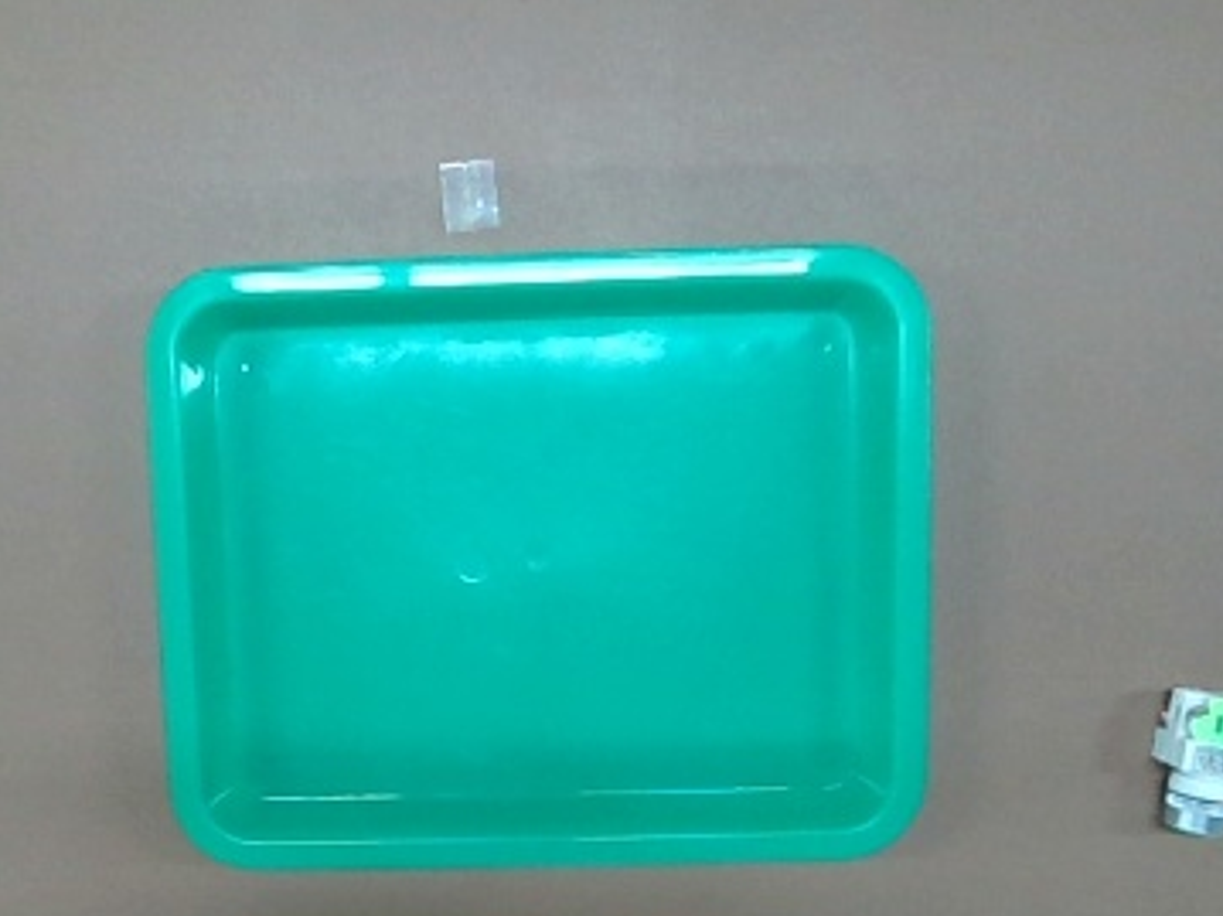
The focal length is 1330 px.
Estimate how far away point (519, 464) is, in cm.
59.2
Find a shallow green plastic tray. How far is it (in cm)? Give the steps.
Position in the image: (550, 539)
Edges: (160, 563), (929, 553)
Apparent span = √((929 - 160)² + (563 - 553)²) = 769 px
Actual span ≈ 33.2 cm
Depth = focal length · actual span / apparent span = 1330 · 33.2 / 769 = 57.4 cm
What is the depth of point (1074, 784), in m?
0.60
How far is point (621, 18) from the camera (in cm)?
56.2
